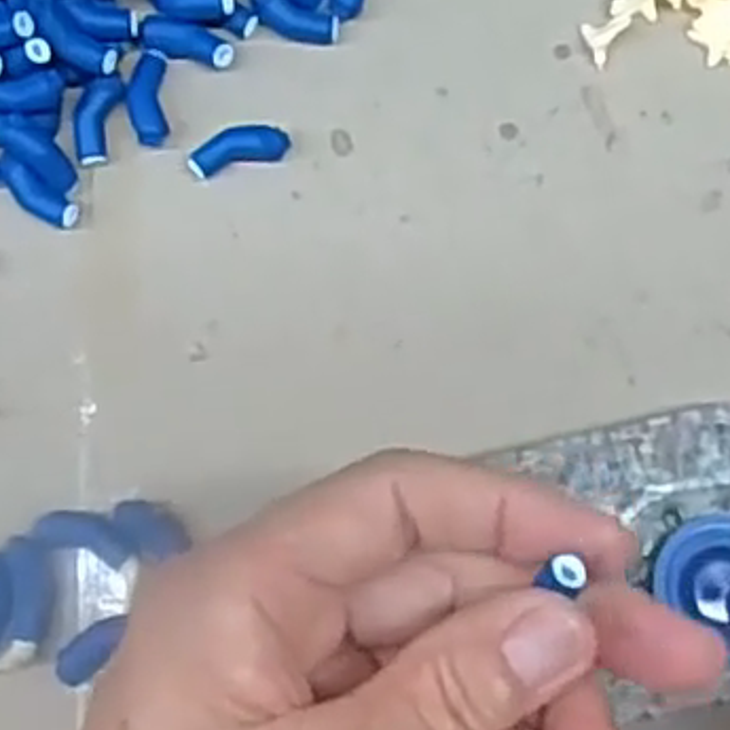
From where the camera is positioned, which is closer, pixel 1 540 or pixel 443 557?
pixel 443 557

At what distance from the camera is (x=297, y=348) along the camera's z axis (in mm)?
319

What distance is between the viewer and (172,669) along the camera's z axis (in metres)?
0.221

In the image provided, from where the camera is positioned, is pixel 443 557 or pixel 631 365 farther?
pixel 631 365

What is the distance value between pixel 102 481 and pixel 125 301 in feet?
0.146

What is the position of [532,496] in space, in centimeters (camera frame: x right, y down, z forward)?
(3.0, 2.3, 24.4)

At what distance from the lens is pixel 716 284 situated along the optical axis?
0.324 metres

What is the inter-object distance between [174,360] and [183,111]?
0.063 m

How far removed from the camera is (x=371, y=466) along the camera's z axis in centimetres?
24.3

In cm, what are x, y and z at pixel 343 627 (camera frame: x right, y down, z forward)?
(-0.4, 4.8, 24.6)

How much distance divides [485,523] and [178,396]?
0.329ft

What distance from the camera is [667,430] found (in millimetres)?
300

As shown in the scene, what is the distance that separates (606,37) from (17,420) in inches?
6.79

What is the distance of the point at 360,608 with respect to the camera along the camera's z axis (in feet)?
0.817

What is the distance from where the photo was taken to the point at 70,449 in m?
0.312

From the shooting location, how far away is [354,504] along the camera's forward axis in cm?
23.8

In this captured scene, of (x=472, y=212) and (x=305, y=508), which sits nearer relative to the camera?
(x=305, y=508)

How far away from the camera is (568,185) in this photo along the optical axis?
0.326 metres

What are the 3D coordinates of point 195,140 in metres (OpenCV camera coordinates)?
(-0.042, -0.056, 0.323)

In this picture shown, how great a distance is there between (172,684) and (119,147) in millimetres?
150

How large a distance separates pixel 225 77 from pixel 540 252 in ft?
0.294
